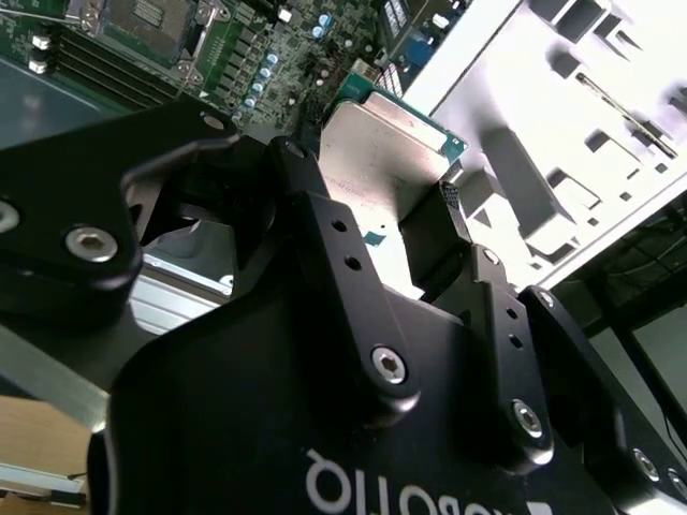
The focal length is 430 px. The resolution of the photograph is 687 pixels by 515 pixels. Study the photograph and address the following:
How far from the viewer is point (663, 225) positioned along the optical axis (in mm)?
1494

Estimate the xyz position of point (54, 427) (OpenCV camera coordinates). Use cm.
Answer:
(-75.8, 45.4, 111.1)

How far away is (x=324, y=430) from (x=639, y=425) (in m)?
0.081

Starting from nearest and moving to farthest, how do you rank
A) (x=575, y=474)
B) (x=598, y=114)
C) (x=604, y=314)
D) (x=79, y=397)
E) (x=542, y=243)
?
(x=79, y=397) < (x=575, y=474) < (x=542, y=243) < (x=598, y=114) < (x=604, y=314)

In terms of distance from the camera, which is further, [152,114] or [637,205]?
[637,205]

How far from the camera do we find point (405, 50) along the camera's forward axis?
0.229 m

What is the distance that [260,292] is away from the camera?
8.1 cm

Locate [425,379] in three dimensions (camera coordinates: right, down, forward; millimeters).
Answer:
(16, 24, 81)

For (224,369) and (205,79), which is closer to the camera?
(224,369)

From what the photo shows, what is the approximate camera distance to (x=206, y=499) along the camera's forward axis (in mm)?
50

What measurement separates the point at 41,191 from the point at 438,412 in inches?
3.01

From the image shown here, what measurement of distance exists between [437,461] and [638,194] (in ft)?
1.611

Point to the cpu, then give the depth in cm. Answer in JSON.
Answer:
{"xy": [385, 150], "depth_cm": 14.8}

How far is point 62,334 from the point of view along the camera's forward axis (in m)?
0.063

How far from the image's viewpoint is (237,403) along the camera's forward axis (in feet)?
0.199

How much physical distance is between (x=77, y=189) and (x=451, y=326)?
79 mm

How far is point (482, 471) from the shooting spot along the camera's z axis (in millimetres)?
72

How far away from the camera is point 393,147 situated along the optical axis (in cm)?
14.8
